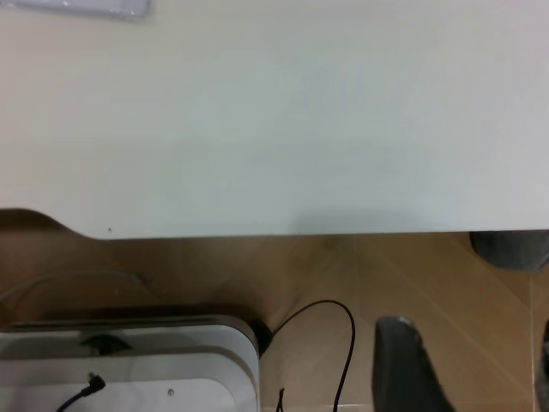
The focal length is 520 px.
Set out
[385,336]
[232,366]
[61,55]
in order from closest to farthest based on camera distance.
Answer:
[385,336]
[61,55]
[232,366]

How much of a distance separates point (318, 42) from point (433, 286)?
81.7 centimetres

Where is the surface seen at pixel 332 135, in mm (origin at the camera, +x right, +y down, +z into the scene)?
(49, -59, 410)

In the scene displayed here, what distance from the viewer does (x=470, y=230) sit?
1.365ft

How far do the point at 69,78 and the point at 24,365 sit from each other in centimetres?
45.8

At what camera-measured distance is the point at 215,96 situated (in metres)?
0.406

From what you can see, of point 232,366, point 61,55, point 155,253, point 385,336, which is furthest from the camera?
point 155,253

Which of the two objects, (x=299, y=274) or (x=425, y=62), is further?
(x=299, y=274)

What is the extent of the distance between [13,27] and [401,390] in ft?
1.364

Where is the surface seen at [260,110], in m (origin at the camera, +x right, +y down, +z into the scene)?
(-0.007, -0.078, 0.408)

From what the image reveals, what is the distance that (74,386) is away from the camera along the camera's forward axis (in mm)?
672

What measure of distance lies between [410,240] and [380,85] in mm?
739

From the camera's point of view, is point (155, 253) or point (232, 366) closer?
point (232, 366)

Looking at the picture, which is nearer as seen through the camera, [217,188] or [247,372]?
[217,188]

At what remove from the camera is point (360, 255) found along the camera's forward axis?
3.613ft

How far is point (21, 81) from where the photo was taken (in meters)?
0.402

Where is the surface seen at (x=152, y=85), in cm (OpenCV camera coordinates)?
(-9.1, -9.7, 40.5)

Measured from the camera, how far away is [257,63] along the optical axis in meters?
0.407

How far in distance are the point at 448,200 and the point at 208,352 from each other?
42.7 centimetres

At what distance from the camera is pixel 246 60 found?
1.333 ft

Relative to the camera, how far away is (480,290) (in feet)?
3.636

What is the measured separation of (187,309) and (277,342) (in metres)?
0.202

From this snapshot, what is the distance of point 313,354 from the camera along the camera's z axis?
110.8 centimetres
